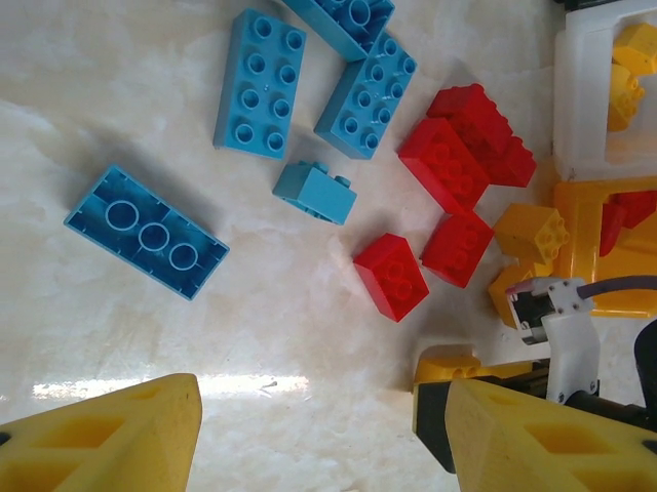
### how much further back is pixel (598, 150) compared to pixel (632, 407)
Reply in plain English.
Pixel (598, 150) sits 3.7 inches further back.

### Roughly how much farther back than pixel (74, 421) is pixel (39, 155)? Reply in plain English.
Depth difference is 4.0 inches.

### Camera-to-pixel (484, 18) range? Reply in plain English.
It's 10.9 inches away.

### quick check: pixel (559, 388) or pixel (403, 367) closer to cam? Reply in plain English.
Pixel (559, 388) is nearer.

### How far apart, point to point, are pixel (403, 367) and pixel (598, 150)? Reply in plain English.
~9.2 inches

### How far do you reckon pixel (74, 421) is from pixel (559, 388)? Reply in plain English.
Around 10.1 inches.

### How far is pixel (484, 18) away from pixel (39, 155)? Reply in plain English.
Around 11.1 inches.

